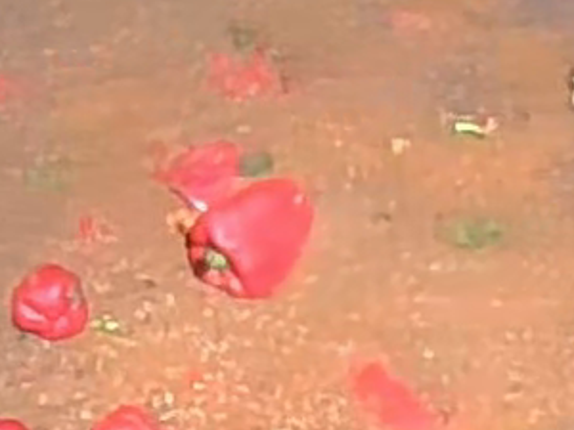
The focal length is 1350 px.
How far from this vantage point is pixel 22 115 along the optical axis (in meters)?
1.614

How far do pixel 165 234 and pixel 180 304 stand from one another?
3.92 inches

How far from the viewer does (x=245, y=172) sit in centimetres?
155.8

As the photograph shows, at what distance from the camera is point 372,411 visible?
135.2 centimetres

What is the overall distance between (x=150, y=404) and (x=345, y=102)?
47.2 centimetres

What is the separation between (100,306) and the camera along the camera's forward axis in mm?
1434

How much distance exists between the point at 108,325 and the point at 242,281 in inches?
5.87

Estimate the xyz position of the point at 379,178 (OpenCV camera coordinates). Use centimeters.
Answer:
(10.7, -4.2, 155.0)

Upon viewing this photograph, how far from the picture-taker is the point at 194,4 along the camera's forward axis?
1.743 meters

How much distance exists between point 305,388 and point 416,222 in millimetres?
251

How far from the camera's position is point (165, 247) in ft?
4.903

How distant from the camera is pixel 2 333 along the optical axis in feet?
4.647

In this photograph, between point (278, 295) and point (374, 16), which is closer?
point (278, 295)

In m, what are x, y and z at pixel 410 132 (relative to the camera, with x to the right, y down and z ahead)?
(0.145, -0.097, 1.585)

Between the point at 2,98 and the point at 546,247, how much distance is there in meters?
0.673

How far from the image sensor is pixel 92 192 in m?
1.535

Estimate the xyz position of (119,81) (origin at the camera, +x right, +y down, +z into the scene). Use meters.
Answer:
(-0.206, -0.165, 1.656)

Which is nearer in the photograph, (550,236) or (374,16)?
(550,236)

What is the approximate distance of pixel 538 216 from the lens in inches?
59.02

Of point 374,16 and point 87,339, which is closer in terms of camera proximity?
point 87,339

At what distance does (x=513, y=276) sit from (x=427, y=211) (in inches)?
5.05
